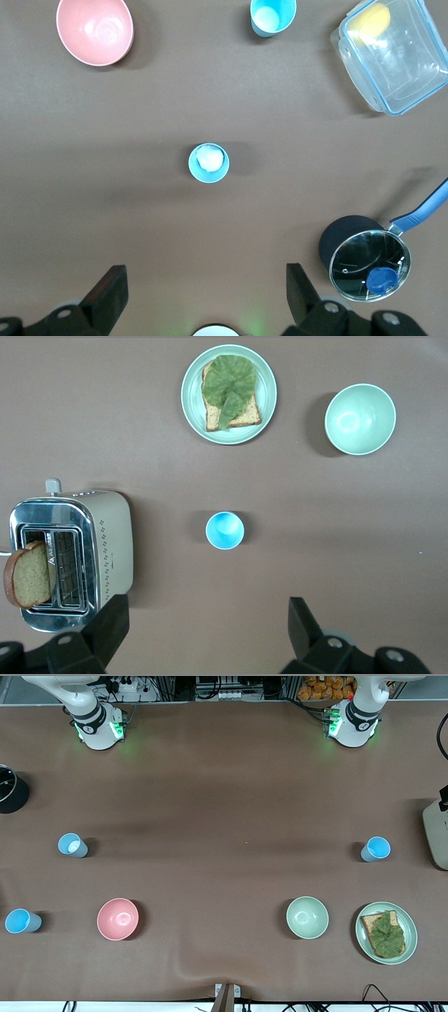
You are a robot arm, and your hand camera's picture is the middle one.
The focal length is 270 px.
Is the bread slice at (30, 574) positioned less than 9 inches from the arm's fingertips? No.
